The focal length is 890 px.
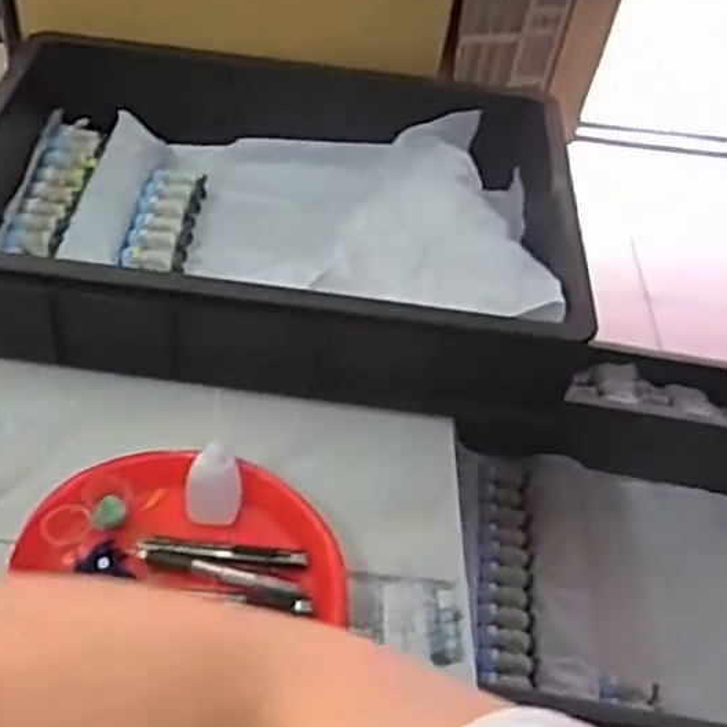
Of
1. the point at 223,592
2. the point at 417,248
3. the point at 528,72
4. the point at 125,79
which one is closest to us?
the point at 223,592

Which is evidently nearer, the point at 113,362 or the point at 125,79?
the point at 113,362

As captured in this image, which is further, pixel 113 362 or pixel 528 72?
pixel 528 72

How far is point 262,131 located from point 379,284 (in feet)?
0.977

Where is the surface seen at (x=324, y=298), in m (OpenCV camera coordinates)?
(-0.035, -0.056, 0.784)

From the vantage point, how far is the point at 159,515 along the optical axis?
0.700 meters

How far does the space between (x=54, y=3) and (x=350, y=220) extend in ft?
1.381

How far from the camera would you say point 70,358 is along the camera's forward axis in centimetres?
79.7

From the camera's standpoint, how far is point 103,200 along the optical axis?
95.0 cm

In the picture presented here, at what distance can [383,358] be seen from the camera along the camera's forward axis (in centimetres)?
83.5

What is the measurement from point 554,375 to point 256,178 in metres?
0.416

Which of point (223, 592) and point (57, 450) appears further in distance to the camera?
point (57, 450)

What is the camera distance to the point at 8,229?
0.904m

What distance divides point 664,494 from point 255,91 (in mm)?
679

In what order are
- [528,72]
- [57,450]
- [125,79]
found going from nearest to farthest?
[57,450] < [125,79] < [528,72]

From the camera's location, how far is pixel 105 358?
0.798m

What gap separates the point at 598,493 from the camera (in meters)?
1.151

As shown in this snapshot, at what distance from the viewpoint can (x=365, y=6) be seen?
101.7 centimetres

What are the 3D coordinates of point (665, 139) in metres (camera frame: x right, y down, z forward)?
(0.837, -0.616, 2.644)

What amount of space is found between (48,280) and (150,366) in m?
0.116

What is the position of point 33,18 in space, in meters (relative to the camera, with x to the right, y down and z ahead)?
(-0.370, -0.383, 1.012)

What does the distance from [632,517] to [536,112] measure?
1.539ft

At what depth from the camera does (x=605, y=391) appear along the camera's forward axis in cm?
154.4
